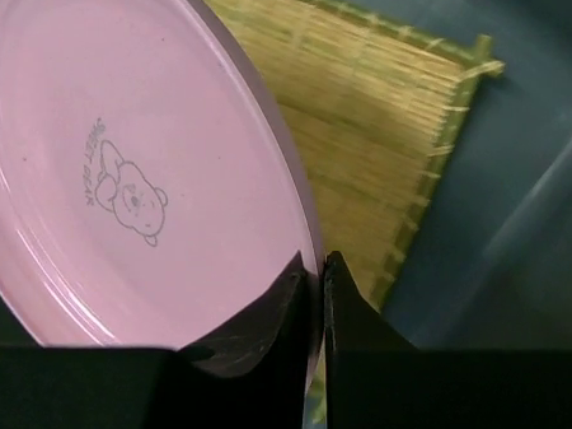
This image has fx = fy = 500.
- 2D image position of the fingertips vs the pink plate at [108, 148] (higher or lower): lower
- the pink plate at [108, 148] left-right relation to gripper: left
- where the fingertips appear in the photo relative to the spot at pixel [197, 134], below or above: below
